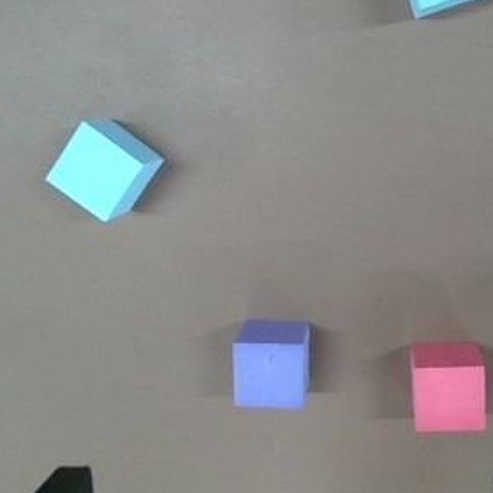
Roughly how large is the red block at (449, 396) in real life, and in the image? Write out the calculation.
Real size ~ 7.8 cm
Endpoints: (447, 342), (451, 430)
Apparent size = sqrt((451 - 447)**2 + (430 - 342)**2) = 88 px
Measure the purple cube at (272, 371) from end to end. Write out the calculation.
Real size ~ 7.7 cm
Endpoints: (272, 321), (272, 407)
Apparent size = 407 - 321 = 86 px
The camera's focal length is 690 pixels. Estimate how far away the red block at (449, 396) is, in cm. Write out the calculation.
Depth = focal length * real size / apparent size = 690 * 7.8 / 88 = 61.2 cm
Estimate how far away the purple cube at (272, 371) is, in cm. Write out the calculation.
Depth = focal length * real size / apparent size = 690 * 7.7 / 86 = 61.8 cm
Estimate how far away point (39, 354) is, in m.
0.659
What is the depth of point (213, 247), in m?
0.628
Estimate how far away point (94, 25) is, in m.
0.590
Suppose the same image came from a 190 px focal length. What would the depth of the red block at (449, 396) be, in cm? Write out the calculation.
Depth = focal length * real size / apparent size = 190 * 7.8 / 88 = 16.8 cm
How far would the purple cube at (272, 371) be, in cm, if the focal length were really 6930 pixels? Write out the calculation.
Depth = focal length * real size / apparent size = 6930 * 7.7 / 86 = 620.5 cm
